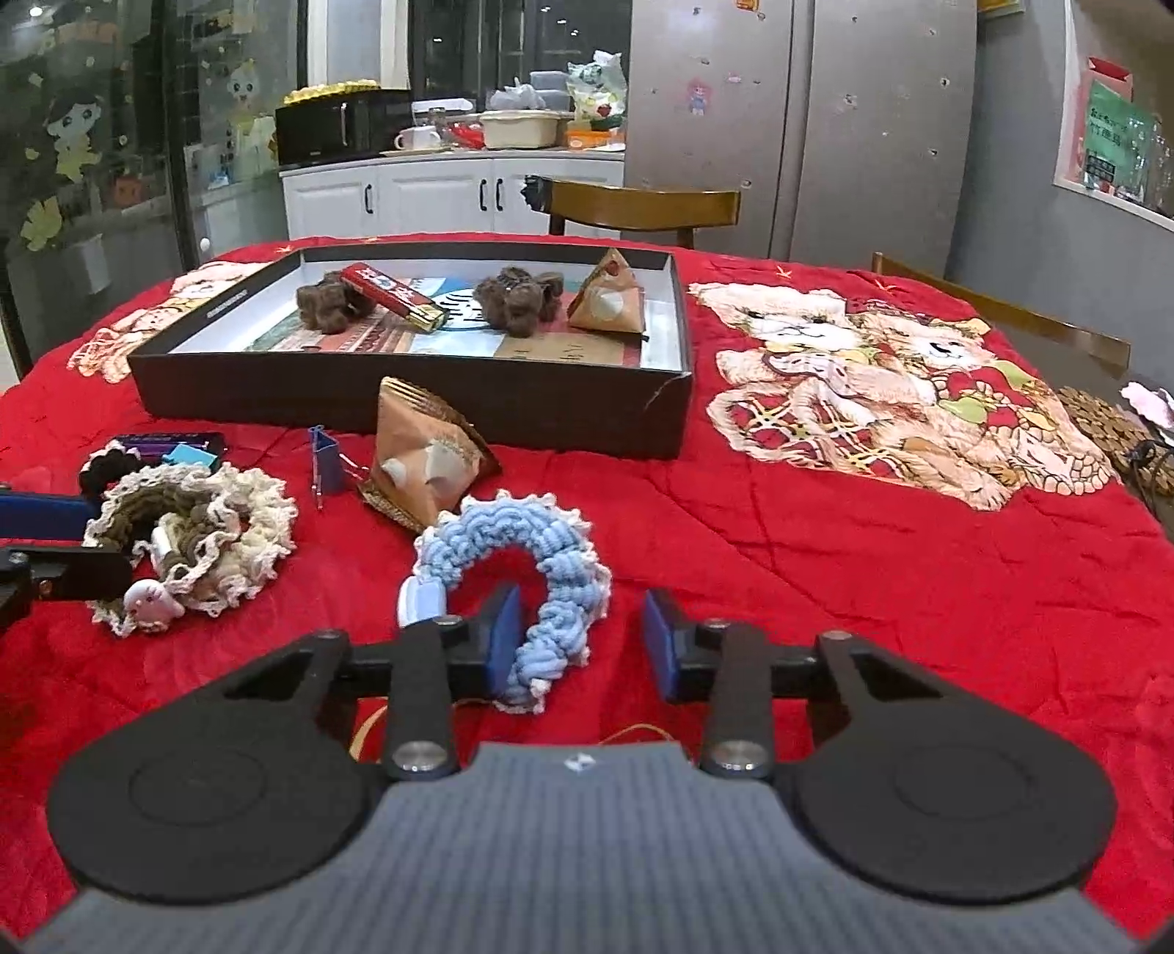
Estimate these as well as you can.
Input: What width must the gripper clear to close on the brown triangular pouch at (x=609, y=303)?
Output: 3.8cm
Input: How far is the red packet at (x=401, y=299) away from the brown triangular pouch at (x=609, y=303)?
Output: 13.4cm
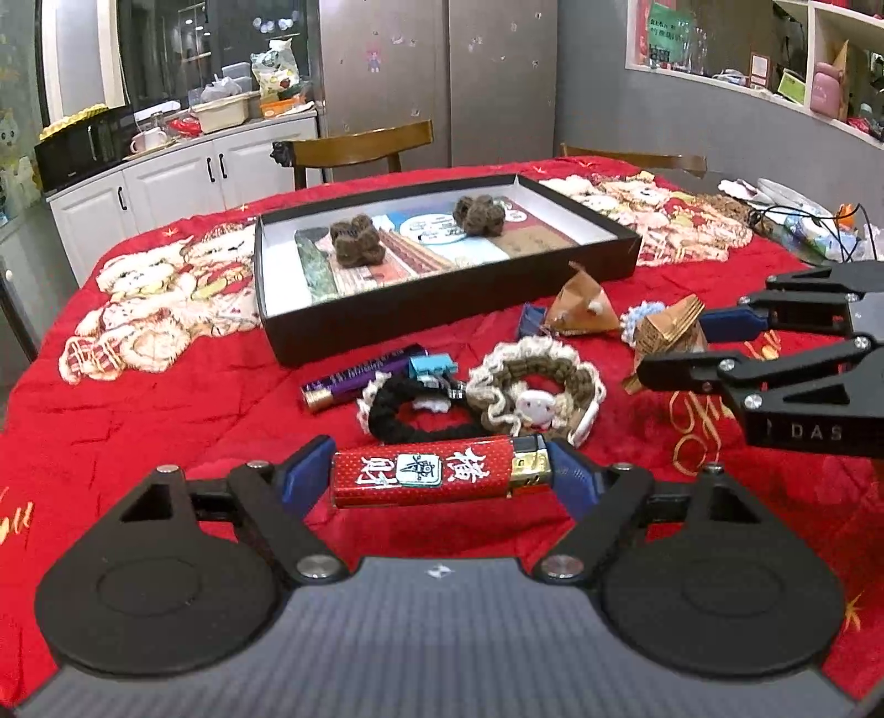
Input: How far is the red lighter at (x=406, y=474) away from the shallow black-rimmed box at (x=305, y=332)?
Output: 15.0cm
